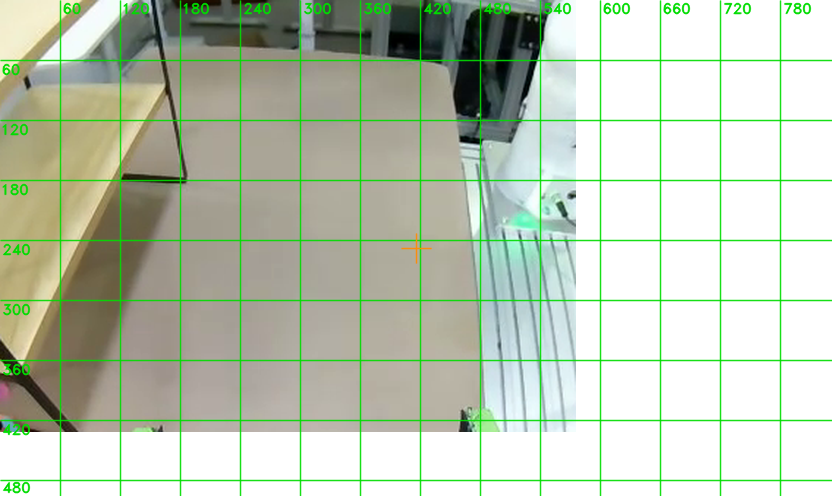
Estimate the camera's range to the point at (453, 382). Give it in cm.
About 52.2 centimeters
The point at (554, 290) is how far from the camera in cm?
About 78.3 centimeters
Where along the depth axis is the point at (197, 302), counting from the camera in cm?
About 59.9 centimeters
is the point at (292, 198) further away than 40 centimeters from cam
Yes
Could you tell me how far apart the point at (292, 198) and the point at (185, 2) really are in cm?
About 314.3 centimeters
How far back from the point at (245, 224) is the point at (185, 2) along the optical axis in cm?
About 273.0 centimeters
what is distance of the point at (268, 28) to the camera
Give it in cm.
About 312.0 centimeters
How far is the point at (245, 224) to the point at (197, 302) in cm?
About 13.3 centimeters
